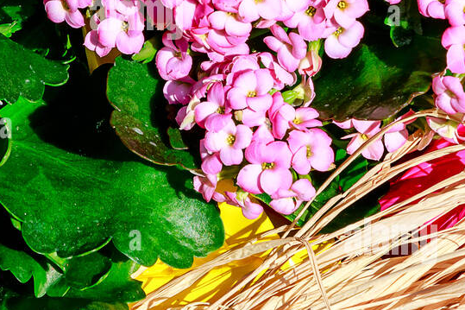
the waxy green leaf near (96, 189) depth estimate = 414 mm
